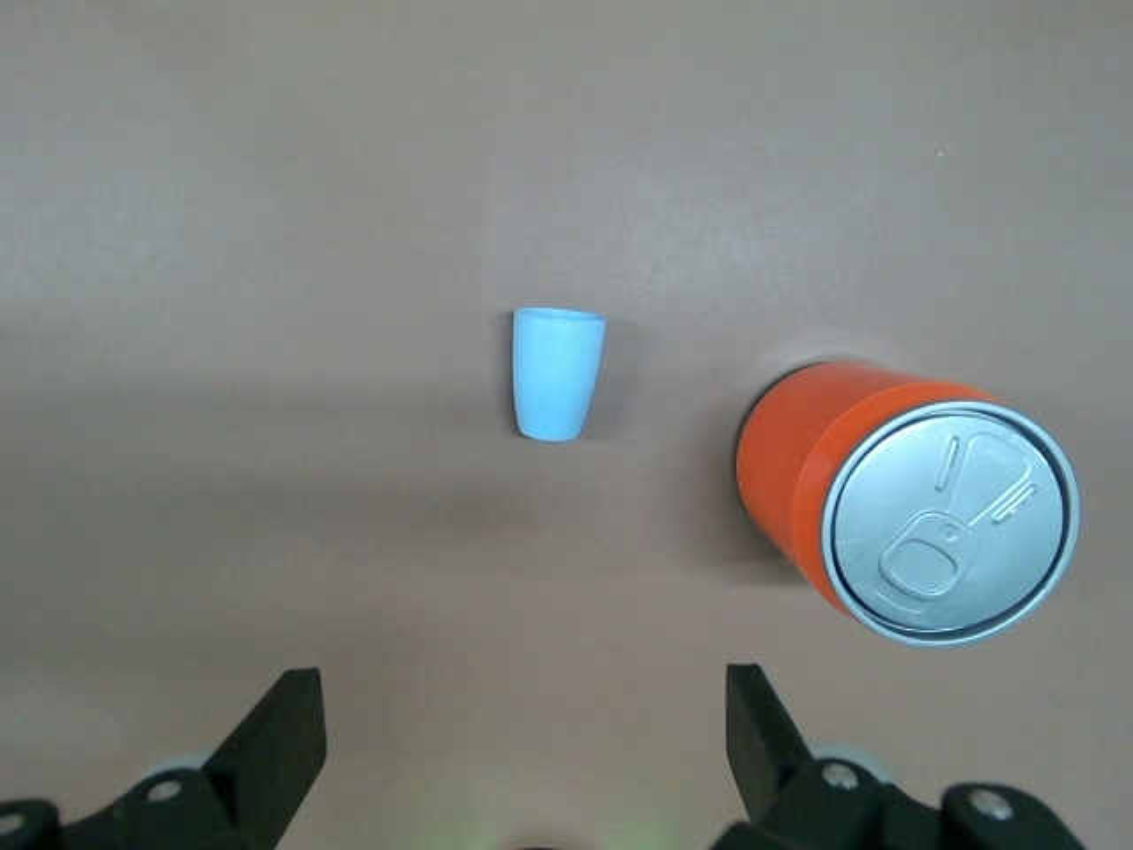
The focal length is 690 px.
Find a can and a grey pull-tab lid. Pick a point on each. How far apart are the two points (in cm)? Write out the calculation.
Can: at (917, 500), depth ≈ 43.0 cm
Grey pull-tab lid: at (949, 530), depth ≈ 43.3 cm
Difference across the image ≈ 3.0 cm
Depth difference = 43.3 - 43.0 = 0.3 cm
Straight-line distance = √(difference across the image² + depth difference²) = √(3.0² + 0.3²) = 3.0 cm
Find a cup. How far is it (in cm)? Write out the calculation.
Pixel: (556, 344)
Edges: (514, 373), (597, 373)
Size in pixels = 597 - 514 = 83 px
True size ≈ 7.1 cm
Distance = focal length × true size / size in pixels = 690 × 7.1 / 83 = 59.0 cm
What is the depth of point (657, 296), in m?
0.611
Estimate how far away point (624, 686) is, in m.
0.679
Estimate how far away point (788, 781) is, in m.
0.118
